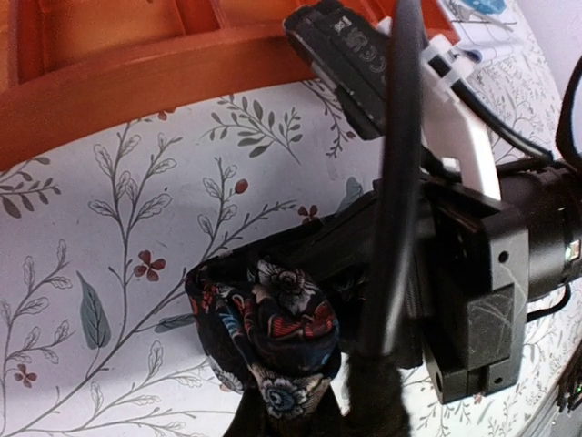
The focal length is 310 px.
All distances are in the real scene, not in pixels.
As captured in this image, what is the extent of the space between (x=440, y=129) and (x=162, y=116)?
0.405 feet

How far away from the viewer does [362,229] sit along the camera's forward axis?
0.102m

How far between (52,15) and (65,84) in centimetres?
9.6

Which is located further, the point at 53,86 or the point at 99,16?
the point at 99,16

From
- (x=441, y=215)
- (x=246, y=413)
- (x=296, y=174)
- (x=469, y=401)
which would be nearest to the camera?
(x=246, y=413)

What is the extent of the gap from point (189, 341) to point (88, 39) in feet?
0.536

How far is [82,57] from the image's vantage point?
0.399 feet

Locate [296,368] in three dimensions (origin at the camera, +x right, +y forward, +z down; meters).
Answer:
(0.002, 0.062, 0.033)

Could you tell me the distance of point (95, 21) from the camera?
125 mm

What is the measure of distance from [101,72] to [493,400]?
14.36 inches

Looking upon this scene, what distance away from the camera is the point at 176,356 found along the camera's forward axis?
0.127 metres

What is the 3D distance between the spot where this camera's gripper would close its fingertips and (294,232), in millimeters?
66

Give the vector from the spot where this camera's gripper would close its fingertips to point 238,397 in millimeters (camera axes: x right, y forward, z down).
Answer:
(-25, 41, 39)

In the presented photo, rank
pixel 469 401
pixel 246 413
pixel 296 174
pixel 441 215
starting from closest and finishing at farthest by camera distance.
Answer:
pixel 246 413, pixel 441 215, pixel 296 174, pixel 469 401

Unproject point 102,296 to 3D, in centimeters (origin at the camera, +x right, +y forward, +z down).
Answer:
(-8.3, 11.8, 3.6)

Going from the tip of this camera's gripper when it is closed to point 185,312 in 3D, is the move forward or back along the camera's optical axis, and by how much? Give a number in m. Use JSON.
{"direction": "forward", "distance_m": 0.038}

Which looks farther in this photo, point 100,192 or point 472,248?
point 100,192

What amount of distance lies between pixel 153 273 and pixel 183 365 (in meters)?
0.045

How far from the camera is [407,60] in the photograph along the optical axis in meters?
0.047

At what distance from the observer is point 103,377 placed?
11.2cm

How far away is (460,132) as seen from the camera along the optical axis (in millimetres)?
87

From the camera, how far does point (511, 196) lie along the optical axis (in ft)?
0.305

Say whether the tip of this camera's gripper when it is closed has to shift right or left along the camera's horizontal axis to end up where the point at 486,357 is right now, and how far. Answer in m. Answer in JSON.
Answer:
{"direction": "right", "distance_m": 0.057}

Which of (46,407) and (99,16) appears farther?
(99,16)

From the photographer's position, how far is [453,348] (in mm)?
83

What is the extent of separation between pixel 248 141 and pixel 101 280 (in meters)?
0.098

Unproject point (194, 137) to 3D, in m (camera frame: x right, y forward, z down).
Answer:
(-0.046, 0.144, -0.037)
